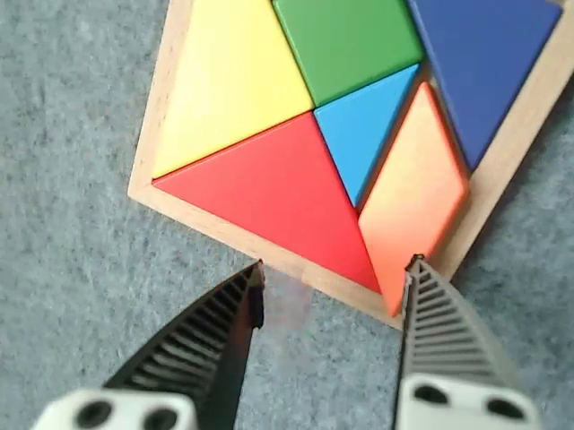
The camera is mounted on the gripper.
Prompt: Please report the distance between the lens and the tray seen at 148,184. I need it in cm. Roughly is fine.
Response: 16 centimeters

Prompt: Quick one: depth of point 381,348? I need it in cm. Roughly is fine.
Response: 15 centimeters

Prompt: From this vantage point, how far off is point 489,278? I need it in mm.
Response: 136 millimeters

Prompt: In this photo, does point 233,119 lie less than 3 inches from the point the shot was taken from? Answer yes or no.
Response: No

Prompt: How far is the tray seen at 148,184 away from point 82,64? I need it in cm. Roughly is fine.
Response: 6 centimeters

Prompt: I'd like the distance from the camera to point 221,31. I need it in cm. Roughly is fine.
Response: 13 centimeters

